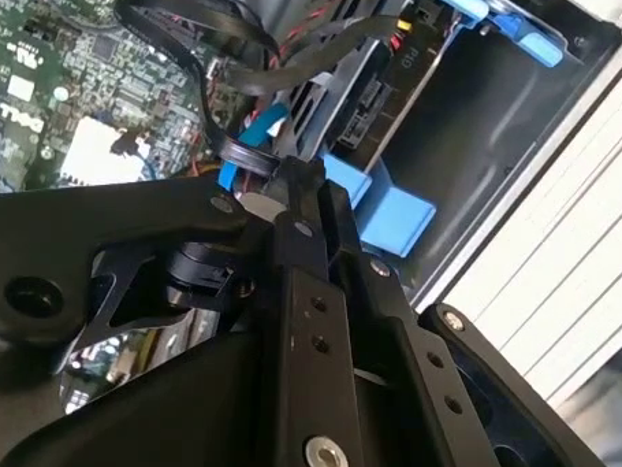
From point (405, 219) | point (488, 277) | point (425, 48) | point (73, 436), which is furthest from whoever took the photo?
point (488, 277)

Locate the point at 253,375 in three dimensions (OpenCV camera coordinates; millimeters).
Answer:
(-9, 22, 84)

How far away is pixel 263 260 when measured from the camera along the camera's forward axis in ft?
0.37

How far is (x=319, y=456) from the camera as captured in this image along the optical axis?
67 mm

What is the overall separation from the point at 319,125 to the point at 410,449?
15.8cm

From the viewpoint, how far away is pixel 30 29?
29.8cm

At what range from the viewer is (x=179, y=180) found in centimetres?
11.3

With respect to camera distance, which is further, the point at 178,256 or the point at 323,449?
the point at 178,256

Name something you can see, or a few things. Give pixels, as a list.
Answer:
- blue disk wire (263,125)

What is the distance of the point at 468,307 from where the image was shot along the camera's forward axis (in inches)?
17.38

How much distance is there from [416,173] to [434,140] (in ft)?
0.06

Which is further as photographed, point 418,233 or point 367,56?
point 418,233

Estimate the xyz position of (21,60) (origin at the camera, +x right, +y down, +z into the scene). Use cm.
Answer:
(-17.1, -10.1, 30.7)

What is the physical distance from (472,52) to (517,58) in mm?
39

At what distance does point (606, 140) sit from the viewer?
0.37 metres

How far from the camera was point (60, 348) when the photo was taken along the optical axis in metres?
0.07

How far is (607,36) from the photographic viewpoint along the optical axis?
0.18 m

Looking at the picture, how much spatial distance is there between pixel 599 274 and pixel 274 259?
401 mm
